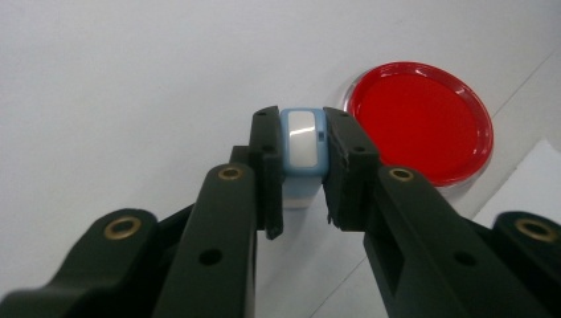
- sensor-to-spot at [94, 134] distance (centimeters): 15.5
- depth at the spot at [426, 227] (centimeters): 6.0
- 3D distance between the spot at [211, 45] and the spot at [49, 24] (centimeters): 10.8
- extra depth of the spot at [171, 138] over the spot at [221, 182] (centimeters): 8.0
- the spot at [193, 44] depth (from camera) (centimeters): 18.4
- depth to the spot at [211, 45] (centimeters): 18.4
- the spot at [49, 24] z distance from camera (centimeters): 18.6
